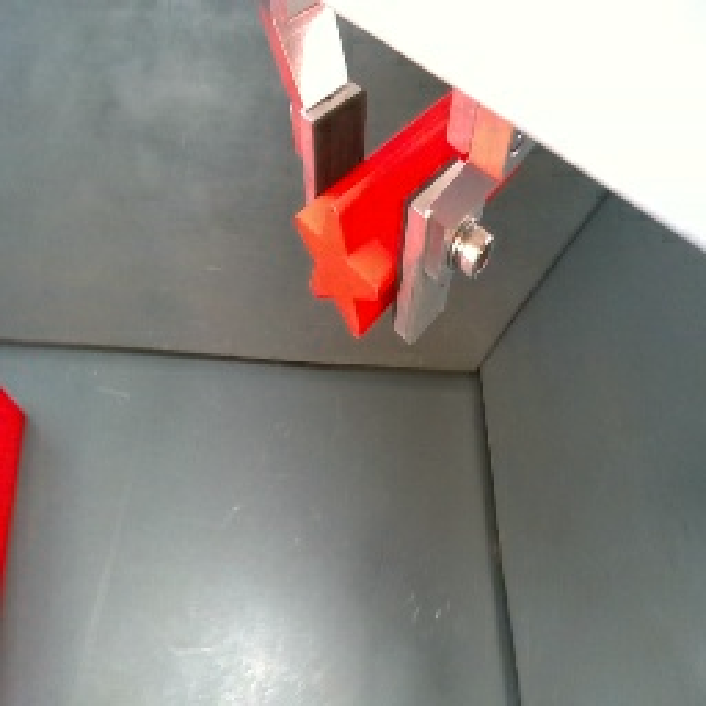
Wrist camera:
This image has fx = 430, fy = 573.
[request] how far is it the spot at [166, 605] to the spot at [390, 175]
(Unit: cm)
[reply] 23.4 cm
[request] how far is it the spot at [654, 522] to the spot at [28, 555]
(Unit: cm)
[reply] 36.4 cm
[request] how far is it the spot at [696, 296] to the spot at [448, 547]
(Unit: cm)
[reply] 17.8 cm
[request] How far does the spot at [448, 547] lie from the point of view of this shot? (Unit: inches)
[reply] 11.0 in
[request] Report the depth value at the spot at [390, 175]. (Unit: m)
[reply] 0.139 m
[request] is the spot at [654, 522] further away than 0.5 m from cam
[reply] No
